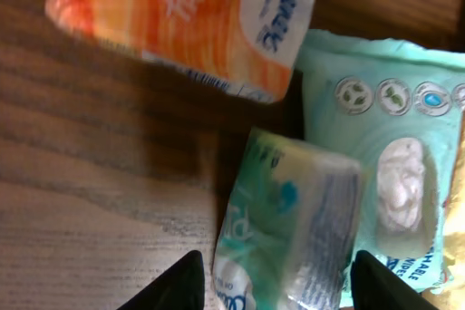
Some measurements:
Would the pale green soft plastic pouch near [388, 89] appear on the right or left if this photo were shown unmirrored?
Right
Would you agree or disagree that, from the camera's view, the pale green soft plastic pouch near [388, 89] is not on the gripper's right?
Disagree
